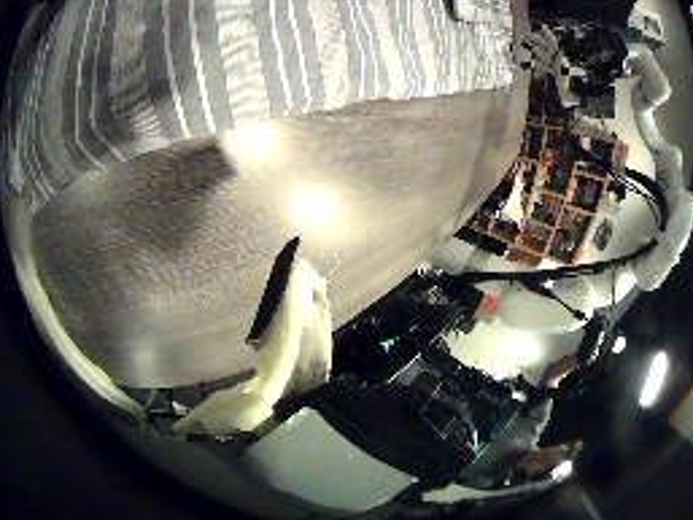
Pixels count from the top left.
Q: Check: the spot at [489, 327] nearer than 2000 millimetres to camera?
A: nope
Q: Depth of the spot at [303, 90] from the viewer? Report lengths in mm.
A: 96 millimetres
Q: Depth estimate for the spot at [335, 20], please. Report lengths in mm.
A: 71 millimetres
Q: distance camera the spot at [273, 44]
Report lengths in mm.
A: 69 millimetres
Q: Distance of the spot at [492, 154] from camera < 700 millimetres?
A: yep
